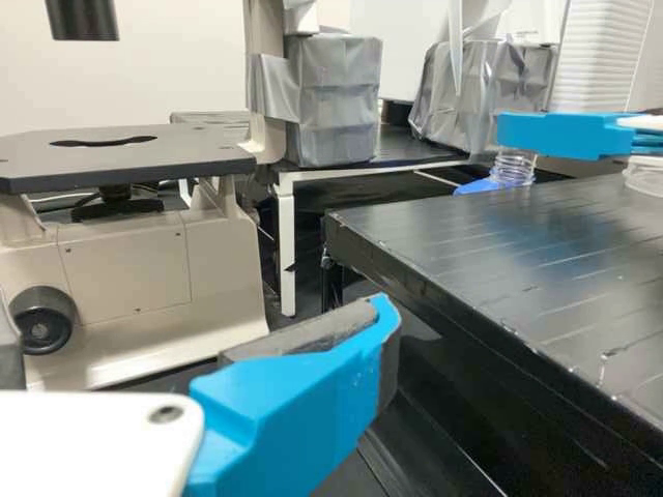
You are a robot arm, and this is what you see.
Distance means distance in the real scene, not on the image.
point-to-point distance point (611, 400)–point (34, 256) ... 357 mm
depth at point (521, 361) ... 171 mm
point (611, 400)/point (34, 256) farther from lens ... point (34, 256)
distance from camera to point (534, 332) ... 175 mm
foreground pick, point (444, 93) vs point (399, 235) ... point (399, 235)
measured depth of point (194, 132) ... 429 mm
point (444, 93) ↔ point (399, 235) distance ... 308 mm
